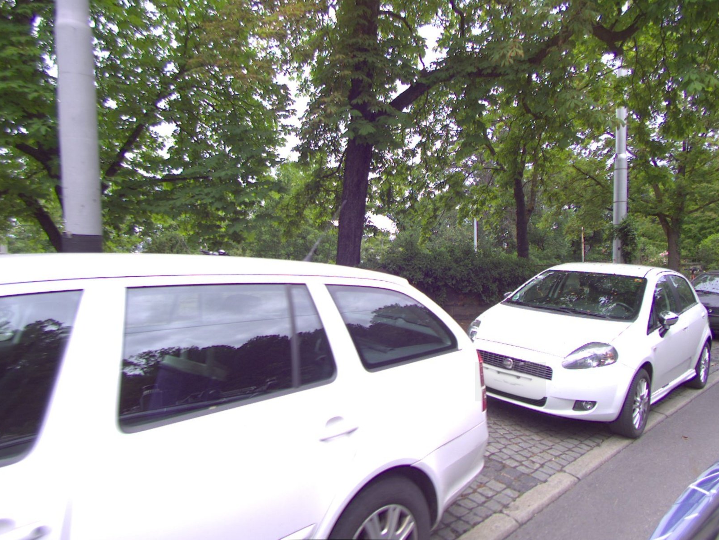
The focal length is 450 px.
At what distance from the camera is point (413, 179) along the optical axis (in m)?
11.2

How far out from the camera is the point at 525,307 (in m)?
4.80

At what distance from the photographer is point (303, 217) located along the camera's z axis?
12787mm

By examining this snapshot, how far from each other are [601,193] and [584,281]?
15826 mm

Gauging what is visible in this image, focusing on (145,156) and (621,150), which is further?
(621,150)

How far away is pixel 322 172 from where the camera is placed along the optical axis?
1098cm

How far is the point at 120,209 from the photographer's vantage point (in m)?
8.63

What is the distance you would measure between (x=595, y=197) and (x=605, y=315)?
699 inches

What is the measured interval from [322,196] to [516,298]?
27.0 ft

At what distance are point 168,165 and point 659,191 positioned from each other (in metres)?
19.1

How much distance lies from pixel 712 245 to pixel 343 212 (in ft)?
70.5

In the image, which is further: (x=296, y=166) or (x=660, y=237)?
(x=660, y=237)

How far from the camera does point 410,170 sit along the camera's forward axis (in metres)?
11.1

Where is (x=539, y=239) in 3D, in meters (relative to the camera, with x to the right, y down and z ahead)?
(21.98, -3.62, 55.20)

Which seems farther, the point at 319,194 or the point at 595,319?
the point at 319,194

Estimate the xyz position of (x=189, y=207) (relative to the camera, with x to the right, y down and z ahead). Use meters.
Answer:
(-3.40, -1.21, 8.80)

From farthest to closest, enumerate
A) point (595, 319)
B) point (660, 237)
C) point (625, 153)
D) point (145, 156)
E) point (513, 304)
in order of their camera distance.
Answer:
point (660, 237) → point (625, 153) → point (145, 156) → point (513, 304) → point (595, 319)

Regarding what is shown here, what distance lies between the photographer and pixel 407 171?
11.3 meters

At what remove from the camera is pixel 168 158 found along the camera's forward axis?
9077 mm

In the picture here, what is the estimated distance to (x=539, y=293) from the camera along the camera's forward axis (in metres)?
5.16

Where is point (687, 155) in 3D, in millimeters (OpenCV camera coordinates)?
(12136, -4069, 16897)

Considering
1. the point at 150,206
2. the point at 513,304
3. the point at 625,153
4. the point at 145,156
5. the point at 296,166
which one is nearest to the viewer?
the point at 513,304

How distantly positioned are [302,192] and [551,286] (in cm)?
764
